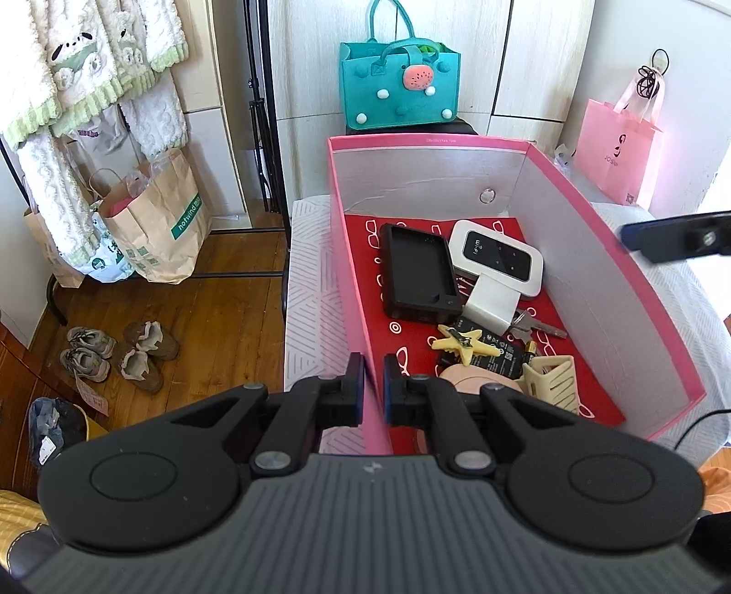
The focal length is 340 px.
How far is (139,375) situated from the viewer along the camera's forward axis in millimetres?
826

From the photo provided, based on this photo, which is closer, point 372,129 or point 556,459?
point 556,459

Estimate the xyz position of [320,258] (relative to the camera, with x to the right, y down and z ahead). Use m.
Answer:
(-0.047, -0.024, 0.329)

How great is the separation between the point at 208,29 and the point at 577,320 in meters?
1.10

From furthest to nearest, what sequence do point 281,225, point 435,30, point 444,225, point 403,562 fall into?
point 281,225 > point 435,30 > point 444,225 > point 403,562

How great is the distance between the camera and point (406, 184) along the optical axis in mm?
319

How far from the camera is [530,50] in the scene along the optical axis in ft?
2.72

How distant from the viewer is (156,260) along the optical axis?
2.773 feet

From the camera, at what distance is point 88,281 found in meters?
1.11

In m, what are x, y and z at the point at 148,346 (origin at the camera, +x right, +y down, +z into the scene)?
(-0.687, 0.197, 0.892)

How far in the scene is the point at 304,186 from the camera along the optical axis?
1.11 meters

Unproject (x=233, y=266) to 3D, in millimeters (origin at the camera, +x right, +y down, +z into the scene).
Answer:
(-499, -62, 1188)

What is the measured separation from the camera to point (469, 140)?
299mm

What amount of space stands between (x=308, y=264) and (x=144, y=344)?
891 mm

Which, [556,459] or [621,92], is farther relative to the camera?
[621,92]

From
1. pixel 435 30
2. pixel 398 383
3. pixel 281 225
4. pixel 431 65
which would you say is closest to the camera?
pixel 398 383

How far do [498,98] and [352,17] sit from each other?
0.55 m

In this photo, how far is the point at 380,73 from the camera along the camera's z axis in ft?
2.26

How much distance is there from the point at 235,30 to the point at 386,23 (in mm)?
521

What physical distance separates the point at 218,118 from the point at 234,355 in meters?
0.76

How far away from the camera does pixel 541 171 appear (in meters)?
0.29

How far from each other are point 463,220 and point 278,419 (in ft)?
0.96

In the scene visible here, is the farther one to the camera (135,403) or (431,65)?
(135,403)
